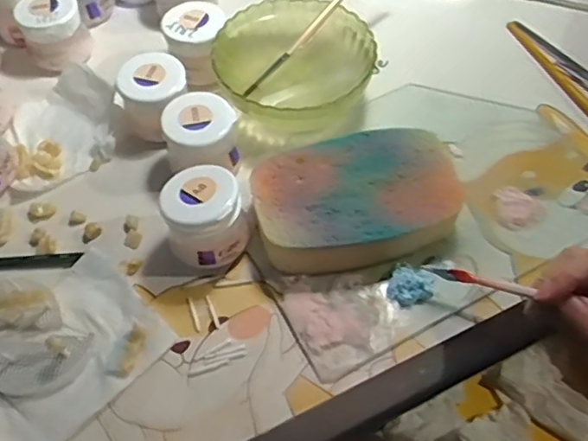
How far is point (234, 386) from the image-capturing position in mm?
367

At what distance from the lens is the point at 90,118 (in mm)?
482

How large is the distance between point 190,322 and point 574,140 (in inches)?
12.56

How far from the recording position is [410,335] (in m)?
0.384

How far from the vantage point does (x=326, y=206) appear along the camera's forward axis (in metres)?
0.394

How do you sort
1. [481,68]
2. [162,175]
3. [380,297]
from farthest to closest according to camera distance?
1. [481,68]
2. [162,175]
3. [380,297]

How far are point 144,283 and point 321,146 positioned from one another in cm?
15.3

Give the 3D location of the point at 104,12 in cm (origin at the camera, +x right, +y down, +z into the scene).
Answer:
(-17.9, -19.6, 56.9)

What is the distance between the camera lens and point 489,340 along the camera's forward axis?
0.384 metres

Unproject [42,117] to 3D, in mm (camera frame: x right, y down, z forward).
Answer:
(-203, -83, 487)

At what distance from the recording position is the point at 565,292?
346mm

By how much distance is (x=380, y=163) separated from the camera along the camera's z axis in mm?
413

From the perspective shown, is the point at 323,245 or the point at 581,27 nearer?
the point at 323,245

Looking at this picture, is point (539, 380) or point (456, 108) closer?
point (456, 108)

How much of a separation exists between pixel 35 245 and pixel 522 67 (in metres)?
0.409

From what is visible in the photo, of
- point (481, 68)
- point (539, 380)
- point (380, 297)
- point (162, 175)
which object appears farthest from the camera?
point (539, 380)

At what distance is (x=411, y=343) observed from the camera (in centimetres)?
38.1

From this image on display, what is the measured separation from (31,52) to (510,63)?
0.409 m

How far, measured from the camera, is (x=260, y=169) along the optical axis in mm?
415

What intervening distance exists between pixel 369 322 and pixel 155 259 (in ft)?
0.496

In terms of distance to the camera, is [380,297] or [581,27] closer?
[380,297]

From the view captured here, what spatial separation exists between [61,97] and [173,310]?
0.220 meters

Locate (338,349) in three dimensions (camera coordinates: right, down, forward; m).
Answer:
(0.028, 0.080, 0.375)
